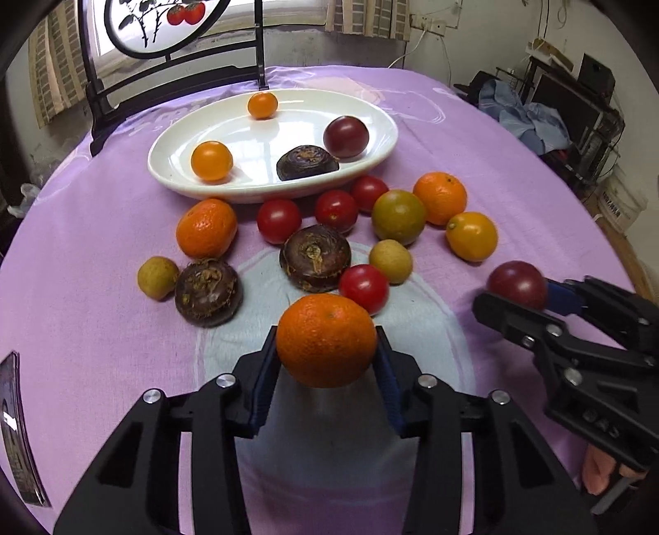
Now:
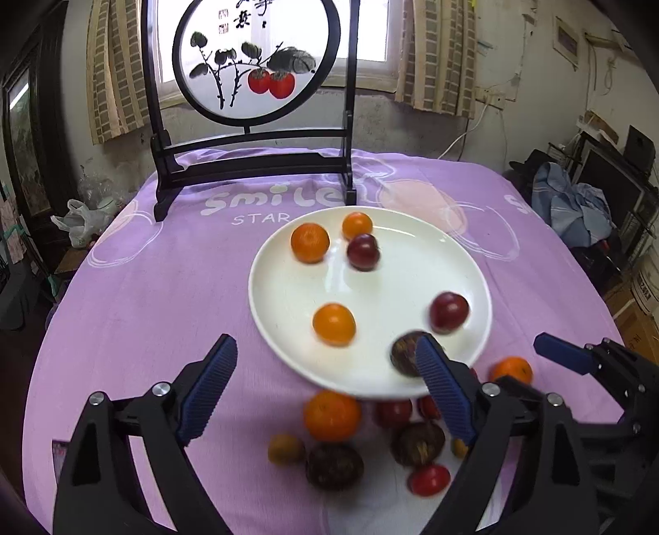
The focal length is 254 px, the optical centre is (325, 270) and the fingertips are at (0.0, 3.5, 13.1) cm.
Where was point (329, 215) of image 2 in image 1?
[235, 99]
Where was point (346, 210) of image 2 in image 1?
[253, 94]
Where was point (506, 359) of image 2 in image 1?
[426, 174]
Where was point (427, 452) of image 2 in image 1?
[322, 259]
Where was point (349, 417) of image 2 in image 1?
[219, 222]
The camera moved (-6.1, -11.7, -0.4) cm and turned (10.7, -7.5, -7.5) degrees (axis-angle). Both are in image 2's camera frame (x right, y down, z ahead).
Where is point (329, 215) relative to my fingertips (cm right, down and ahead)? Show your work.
Same point in image 1: (235, 99)
Lens distortion: too large to triangulate
Depth ≈ 33.0 cm
Right of the camera ≈ 0.5 cm
Down from the camera ≈ -7.3 cm
Offset = (right, down, depth) - fingertips = (0.5, -7.3, 33.0) - (0.0, 3.5, 13.1) = (0.5, -10.8, 19.9) cm
Between the fingers? no
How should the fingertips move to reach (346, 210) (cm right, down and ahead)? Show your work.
Same point in image 1: (253, 94)
Lens distortion: too large to triangulate
Depth ≈ 33.7 cm
Right of the camera ≈ 2.8 cm
Down from the camera ≈ -8.2 cm
Offset = (right, down, depth) - fingertips = (2.8, -8.2, 33.7) - (0.0, 3.5, 13.1) = (2.8, -11.7, 20.6) cm
Between the fingers? no
